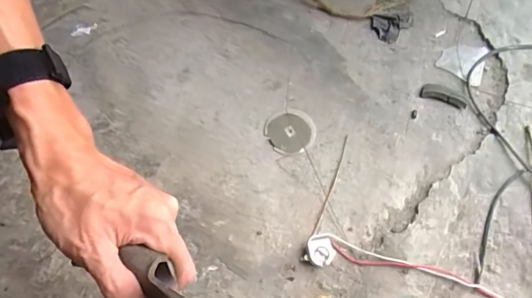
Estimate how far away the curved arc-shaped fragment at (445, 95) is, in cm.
49.5
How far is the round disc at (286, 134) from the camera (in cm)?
47.5
